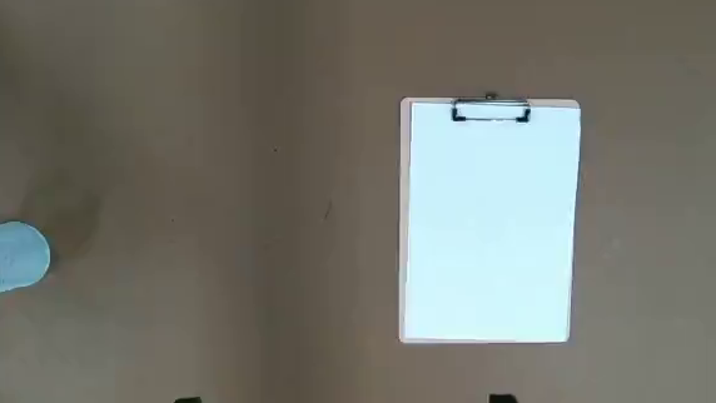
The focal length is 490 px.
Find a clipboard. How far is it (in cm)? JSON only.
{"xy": [488, 163], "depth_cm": 60.4}
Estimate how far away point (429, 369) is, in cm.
62.8
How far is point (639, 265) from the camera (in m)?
0.620
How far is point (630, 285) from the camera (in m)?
0.622
